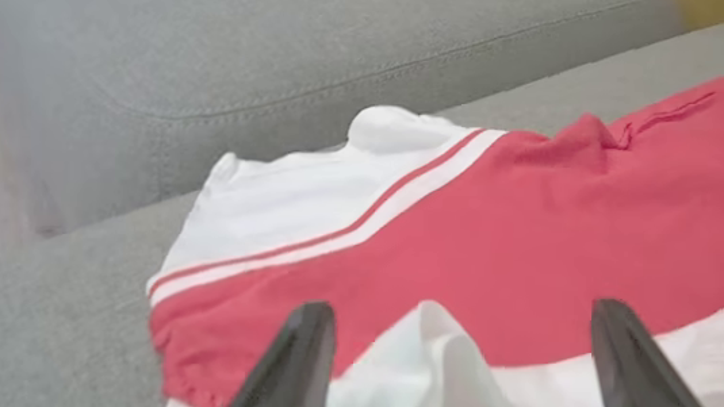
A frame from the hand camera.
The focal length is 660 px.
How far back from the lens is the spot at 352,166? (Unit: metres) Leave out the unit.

0.271

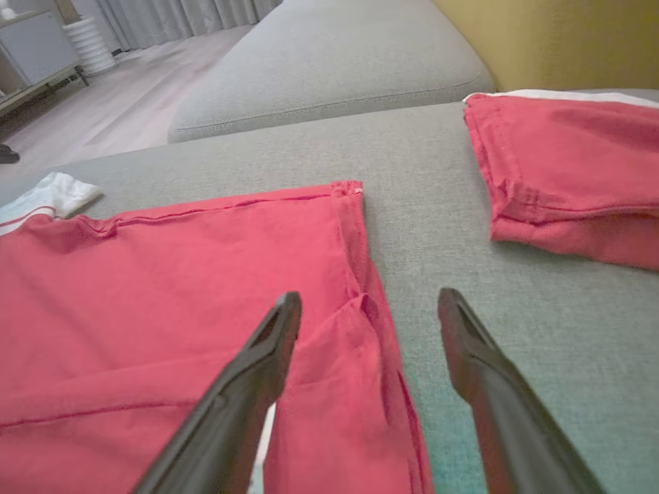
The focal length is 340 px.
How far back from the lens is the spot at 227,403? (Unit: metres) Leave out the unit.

0.070

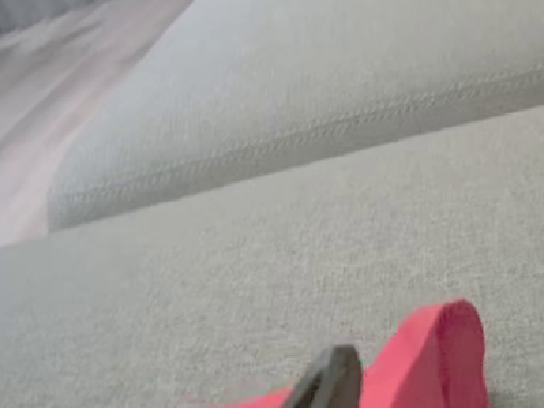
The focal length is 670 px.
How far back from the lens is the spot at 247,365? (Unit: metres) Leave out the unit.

0.230

